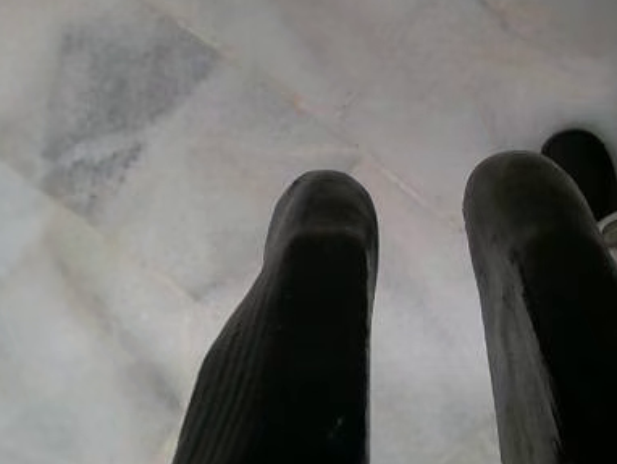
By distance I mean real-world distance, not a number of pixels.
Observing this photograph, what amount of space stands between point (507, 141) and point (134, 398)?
1.747 ft

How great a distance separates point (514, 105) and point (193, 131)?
0.341 m

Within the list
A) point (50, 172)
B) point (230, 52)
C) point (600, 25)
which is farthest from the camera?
point (50, 172)

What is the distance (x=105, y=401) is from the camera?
847 mm

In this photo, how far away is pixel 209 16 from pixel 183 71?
65mm

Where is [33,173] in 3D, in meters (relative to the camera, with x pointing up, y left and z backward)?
(0.070, 0.319, -0.801)

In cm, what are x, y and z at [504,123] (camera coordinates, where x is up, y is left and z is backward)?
(10.6, -19.3, -62.5)

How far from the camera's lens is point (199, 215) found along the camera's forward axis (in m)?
0.745

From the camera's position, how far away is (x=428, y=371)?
0.707 metres

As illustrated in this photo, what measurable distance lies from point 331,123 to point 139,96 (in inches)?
8.66

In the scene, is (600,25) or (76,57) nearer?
(600,25)

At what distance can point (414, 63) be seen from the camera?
2.091ft

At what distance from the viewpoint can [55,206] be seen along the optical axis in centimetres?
80.1

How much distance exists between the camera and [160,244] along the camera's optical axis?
76.9cm

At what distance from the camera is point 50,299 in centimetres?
83.6

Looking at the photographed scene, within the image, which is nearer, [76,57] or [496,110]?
[496,110]

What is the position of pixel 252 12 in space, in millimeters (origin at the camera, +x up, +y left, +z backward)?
(228, 58, -675)

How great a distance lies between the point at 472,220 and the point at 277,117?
2.006 feet

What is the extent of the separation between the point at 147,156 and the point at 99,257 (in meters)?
0.140

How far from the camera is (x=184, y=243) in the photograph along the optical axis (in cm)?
75.9

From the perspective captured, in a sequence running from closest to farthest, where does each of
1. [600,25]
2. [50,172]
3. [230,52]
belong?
1. [600,25]
2. [230,52]
3. [50,172]

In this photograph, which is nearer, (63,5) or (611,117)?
(611,117)

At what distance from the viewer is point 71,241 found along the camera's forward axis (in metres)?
0.806
